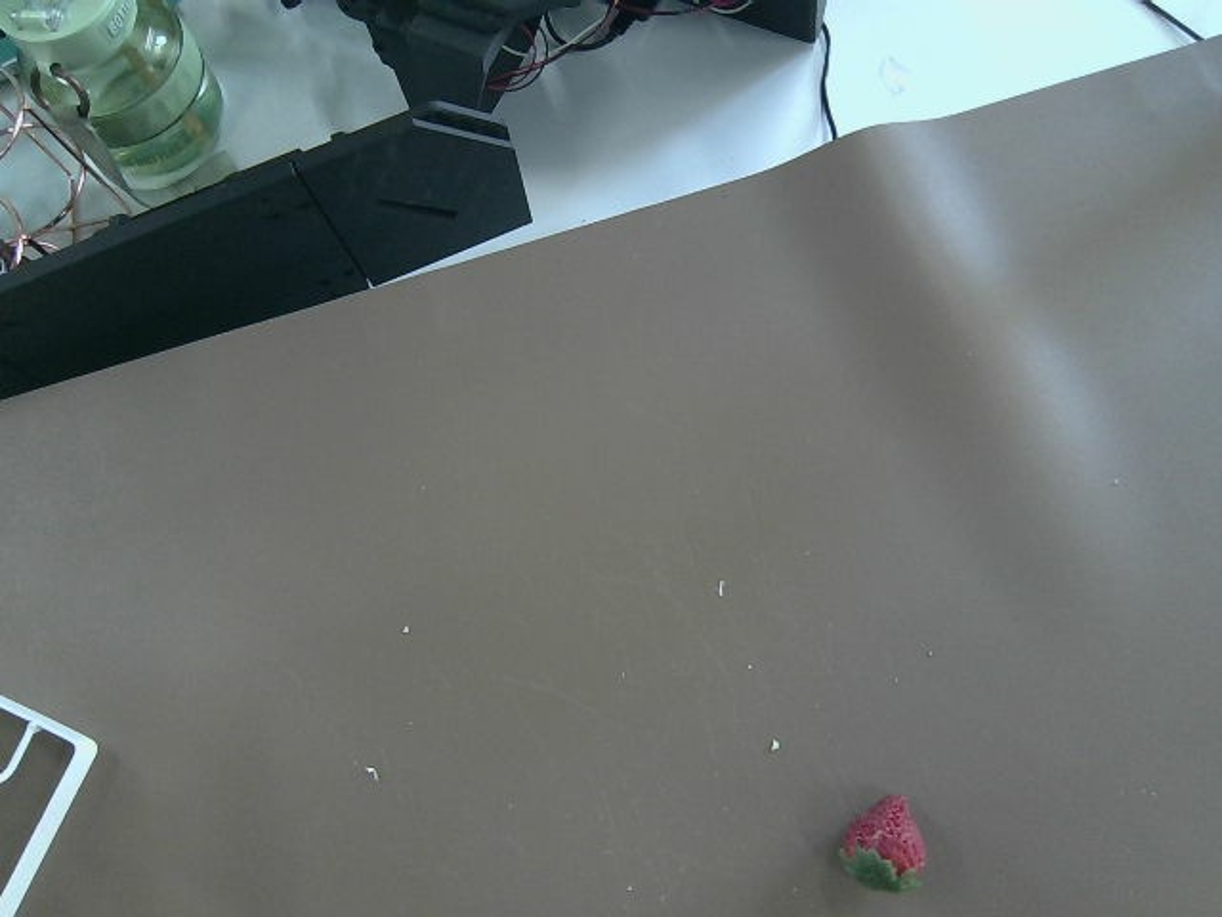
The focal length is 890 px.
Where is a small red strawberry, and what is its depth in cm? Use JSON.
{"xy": [884, 845], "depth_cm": 34.7}
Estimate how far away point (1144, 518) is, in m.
0.407
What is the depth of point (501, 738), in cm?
39.3
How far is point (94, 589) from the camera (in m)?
0.422
